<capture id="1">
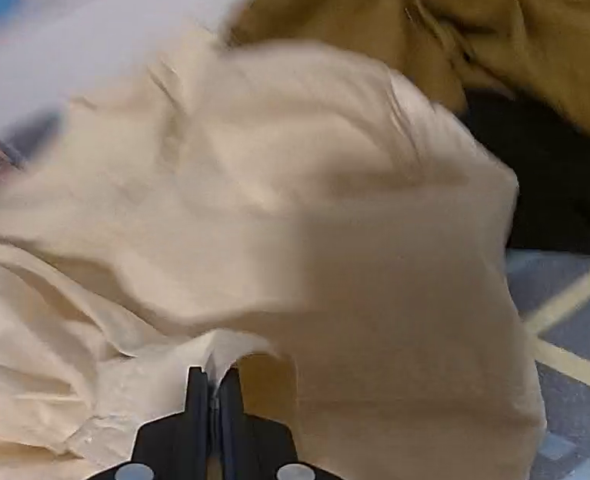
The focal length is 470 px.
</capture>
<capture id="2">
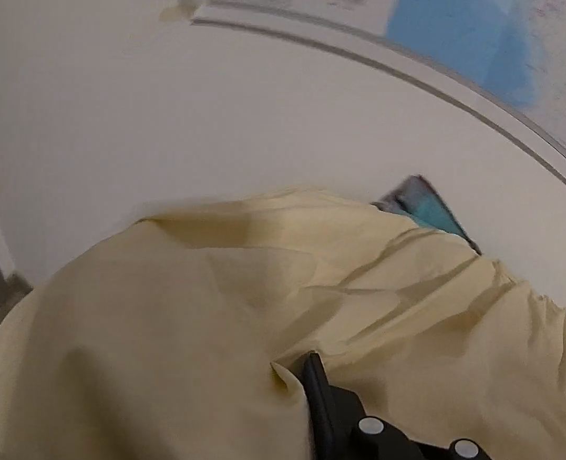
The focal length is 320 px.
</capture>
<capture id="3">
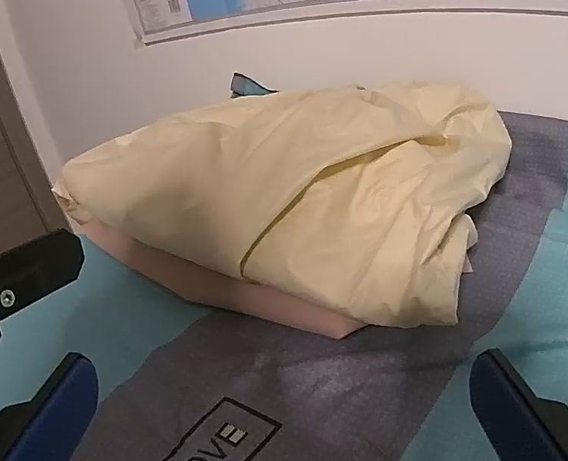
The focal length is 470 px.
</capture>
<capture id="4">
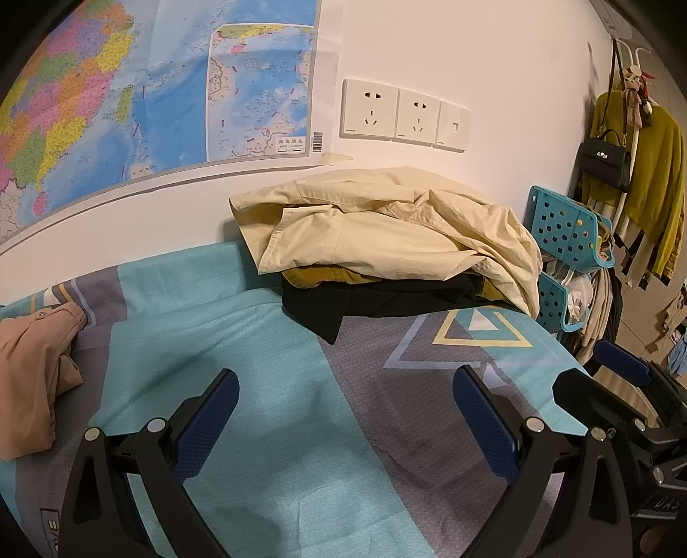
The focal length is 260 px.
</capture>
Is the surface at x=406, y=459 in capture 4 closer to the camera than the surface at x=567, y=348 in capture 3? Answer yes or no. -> Yes
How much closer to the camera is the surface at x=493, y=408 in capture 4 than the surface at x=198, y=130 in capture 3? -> 32.6 cm
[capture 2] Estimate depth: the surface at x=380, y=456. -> Roughly 6.0 cm
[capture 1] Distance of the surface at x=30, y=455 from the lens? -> Roughly 19.9 cm
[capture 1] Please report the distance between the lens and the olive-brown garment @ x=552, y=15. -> Roughly 18.7 cm
